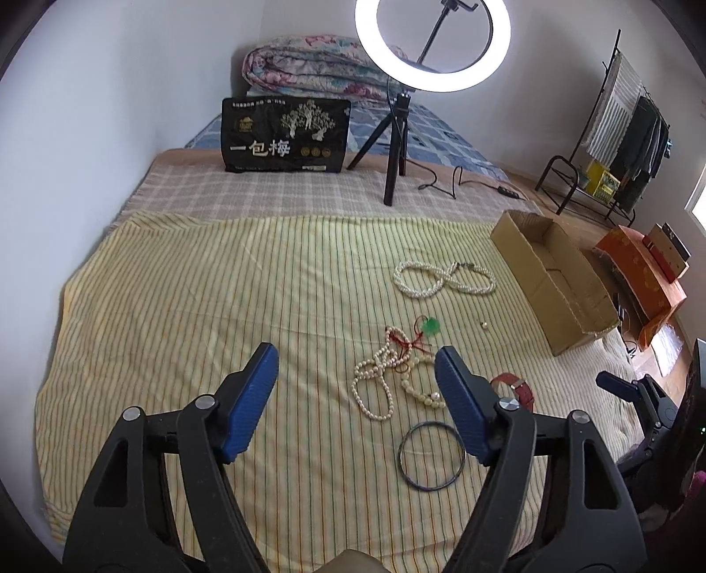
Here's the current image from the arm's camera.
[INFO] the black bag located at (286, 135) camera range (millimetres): 432
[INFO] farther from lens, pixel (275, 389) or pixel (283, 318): pixel (283, 318)
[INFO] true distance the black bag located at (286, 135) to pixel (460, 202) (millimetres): 372
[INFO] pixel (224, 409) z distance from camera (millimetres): 67
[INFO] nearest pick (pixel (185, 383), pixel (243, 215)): pixel (185, 383)
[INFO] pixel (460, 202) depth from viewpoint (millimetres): 528
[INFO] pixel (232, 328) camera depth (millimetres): 253
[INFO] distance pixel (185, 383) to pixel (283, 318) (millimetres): 121
